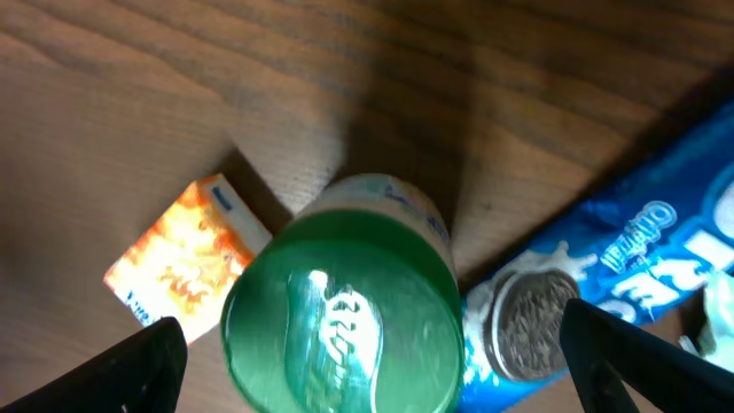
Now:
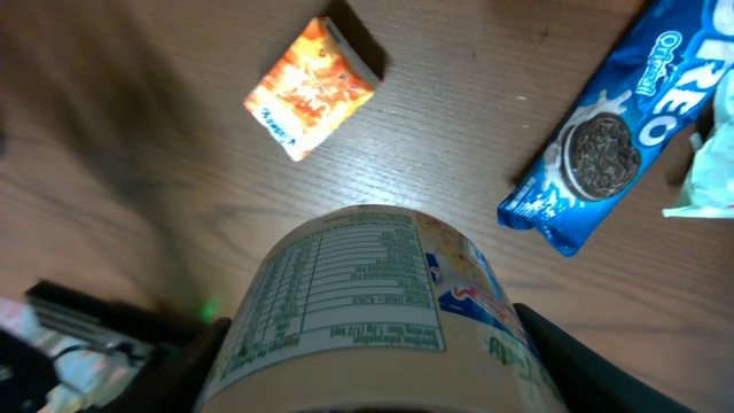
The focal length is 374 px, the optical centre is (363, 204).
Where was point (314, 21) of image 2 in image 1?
[193, 186]
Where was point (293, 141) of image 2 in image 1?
hidden
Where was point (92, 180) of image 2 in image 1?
out of view
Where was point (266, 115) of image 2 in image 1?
[132, 296]
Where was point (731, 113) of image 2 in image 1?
[730, 323]
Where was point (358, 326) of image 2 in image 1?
moved
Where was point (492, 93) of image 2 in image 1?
hidden
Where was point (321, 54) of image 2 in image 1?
[201, 227]
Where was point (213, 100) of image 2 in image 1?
[80, 260]
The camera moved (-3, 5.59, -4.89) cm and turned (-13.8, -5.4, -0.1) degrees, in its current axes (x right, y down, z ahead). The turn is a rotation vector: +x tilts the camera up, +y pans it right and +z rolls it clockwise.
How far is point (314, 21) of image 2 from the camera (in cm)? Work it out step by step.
In image 1: (193, 186)
Lens distortion: small
With the camera's turn undone = (193, 186) rotated by (13.8, 5.4, 0.1) degrees = (228, 95)
Parallax in x = 228 - 314 = -86 px
Pixels from centre = 228 - 363 = -135 px
Depth = (focal length * move right - pixels from centre * move ahead) / parallax = (374 * (-3) - (-135) * (-4.89)) / (-86) = (-1122 - 660.15) / (-86) = -1782.15 / (-86) = 20.7 cm
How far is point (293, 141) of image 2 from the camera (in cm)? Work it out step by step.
In image 1: hidden, so can't triangulate
Estimated depth ~ 24.0 cm
